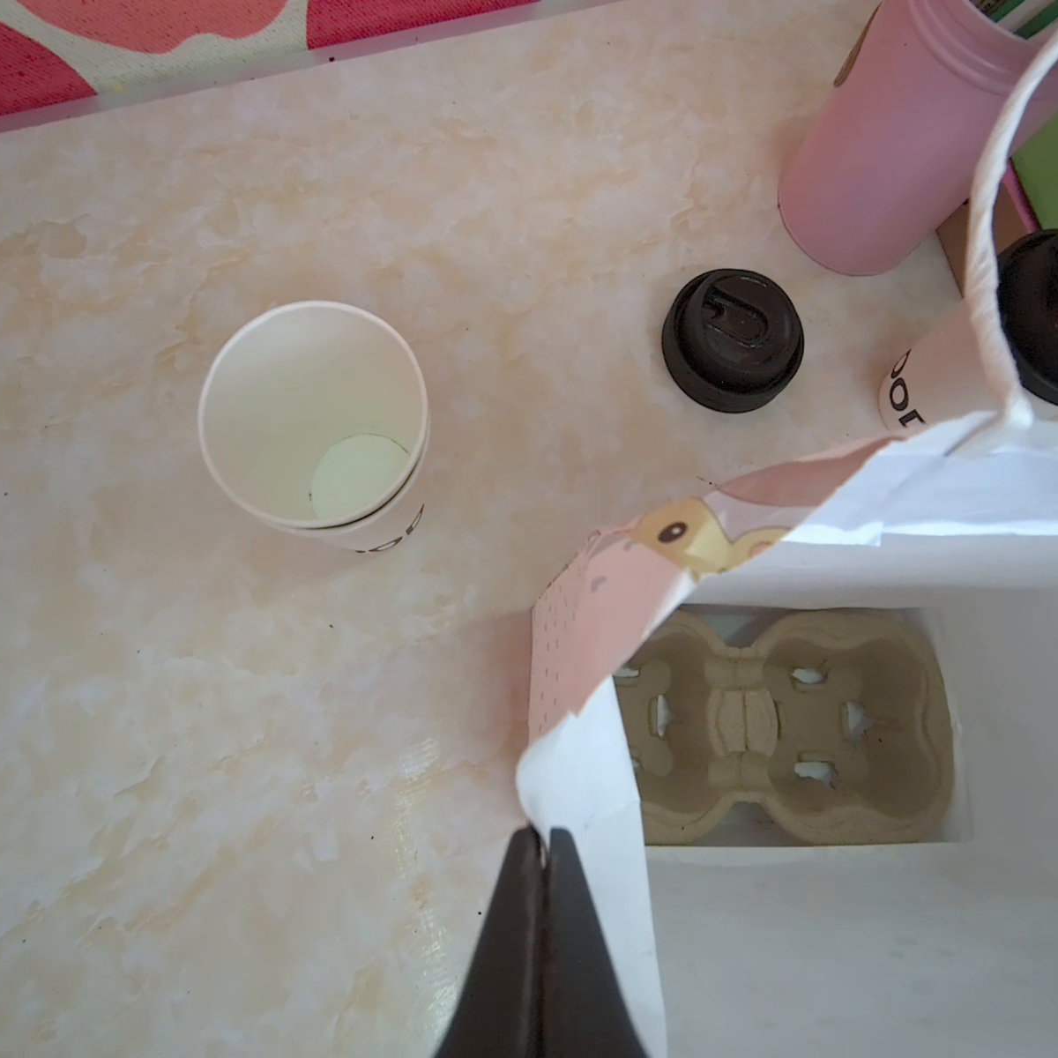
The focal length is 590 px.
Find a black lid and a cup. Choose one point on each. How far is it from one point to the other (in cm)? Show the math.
Black lid: pixel (732, 343), depth: about 36.6 cm
Cup: pixel (315, 398), depth: about 29.2 cm
Difference across the image: about 23.4 cm
Depth difference = 36.6 - 29.2 = 7.4 cm
Straight-line distance = sqrt(difference across the image^2 + depth difference^2) = sqrt(23.4^2 + 7.4^2) = 24.5 cm
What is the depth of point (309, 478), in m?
0.33
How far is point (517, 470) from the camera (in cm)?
36.6
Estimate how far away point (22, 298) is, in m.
0.36
